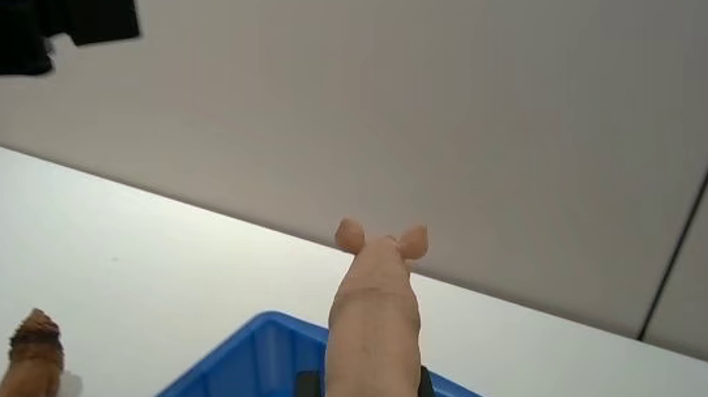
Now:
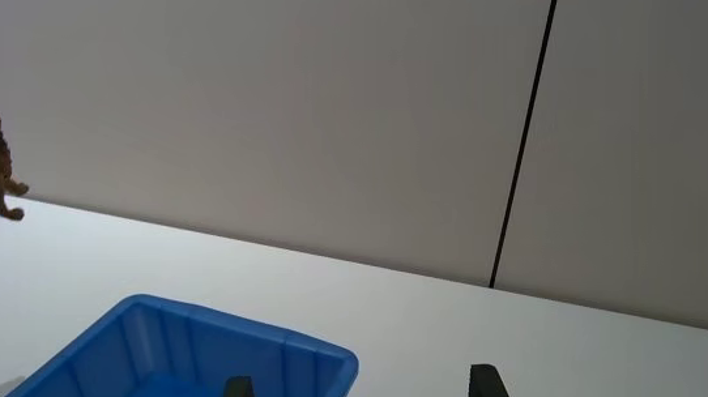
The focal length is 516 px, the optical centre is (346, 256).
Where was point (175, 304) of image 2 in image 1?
[308, 327]
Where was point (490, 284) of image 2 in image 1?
[639, 336]
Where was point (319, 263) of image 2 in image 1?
[447, 291]
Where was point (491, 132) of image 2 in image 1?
[668, 169]
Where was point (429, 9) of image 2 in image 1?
[611, 28]
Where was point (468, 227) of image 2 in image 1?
[623, 272]
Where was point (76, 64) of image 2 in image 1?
[226, 71]
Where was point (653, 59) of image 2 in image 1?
out of view
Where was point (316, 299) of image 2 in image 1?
[444, 331]
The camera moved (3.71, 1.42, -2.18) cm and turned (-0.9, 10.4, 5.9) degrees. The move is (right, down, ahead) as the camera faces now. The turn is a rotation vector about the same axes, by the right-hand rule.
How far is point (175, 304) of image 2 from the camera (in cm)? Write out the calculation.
Same point in image 1: (308, 327)
Lens distortion: small
Without the rotation = (308, 327) rotated by (0.9, -10.4, -5.9) degrees = (219, 329)
Parallax in x = 219 − 175 = 44 px
Pixels from centre = 219 − 346 = -127 px
Depth = (focal length × move right − pixels from centre × move ahead) / parallax = (516 × 3.71 − (-127) × (-2.18)) / 44 = (1914.36 − 276.86) / 44 = 1637.5 / 44 = 37.2 cm
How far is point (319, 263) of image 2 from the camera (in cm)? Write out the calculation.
Same point in image 1: (447, 291)
Lens distortion: small
Without the rotation = (447, 291) rotated by (0.9, -10.4, -5.9) degrees = (355, 277)
Parallax in x = 355 − 319 = 36 px
Pixels from centre = 355 − 346 = 9 px
Depth = (focal length × move right − pixels from centre × move ahead) / parallax = (516 × 3.71 − 9 × (-2.18)) / 36 = (1914.36 − (-19.62)) / 36 = 1933.98 / 36 = 53.7 cm
